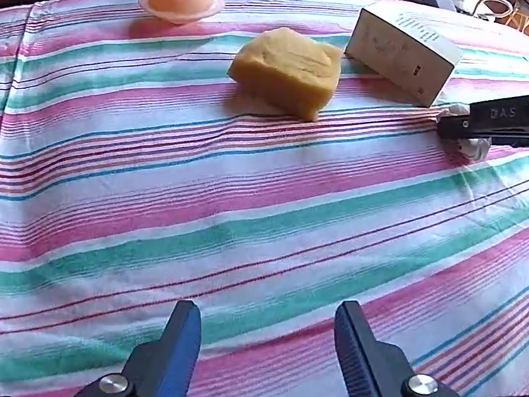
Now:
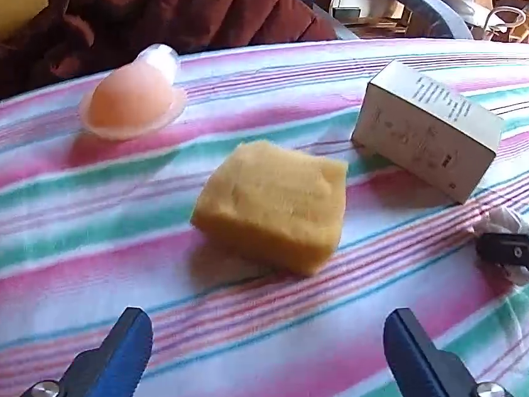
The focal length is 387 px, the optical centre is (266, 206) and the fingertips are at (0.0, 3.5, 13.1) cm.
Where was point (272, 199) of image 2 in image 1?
[289, 59]
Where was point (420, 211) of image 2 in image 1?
[395, 103]
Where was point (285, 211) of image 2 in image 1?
[298, 66]
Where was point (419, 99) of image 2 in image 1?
[399, 24]
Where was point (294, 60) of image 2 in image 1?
out of view
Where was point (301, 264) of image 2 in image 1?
[307, 109]
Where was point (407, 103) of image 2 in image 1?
[389, 25]
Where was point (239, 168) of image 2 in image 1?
[268, 39]
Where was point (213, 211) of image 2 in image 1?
[247, 60]
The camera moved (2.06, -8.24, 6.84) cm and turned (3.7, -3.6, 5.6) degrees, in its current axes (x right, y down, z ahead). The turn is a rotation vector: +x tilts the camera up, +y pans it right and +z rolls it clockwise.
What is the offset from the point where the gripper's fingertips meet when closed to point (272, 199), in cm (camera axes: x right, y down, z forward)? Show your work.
Same point in image 1: (289, 59)
Lens distortion: too large to triangulate
Depth by eye ≈ 18.7 cm
Right of the camera = (x − centre x) × depth ÷ focal length = (272 − 266) × 18.7 ÷ 387 = 0.3 cm
Down from the camera = (y − centre y) × depth ÷ focal length = (199 − 206) × 18.7 ÷ 387 = -0.3 cm
From the fingertips = (right, down, depth) − fingertips = (0.3, -0.3, 18.7) − (0.0, 3.5, 13.1) = (0.3, -3.8, 5.6) cm
Between the fingers? no
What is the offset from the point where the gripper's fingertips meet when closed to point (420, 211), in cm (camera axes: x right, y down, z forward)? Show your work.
Same point in image 1: (395, 103)
Lens distortion: too large to triangulate
Depth by eye ≈ 23.8 cm
Right of the camera ≈ 10.0 cm
Down from the camera ≈ 0.3 cm
From the fingertips = (right, down, depth) − fingertips = (10.0, 0.3, 23.8) − (0.0, 3.5, 13.1) = (10.0, -3.2, 10.7) cm
Between the fingers? no
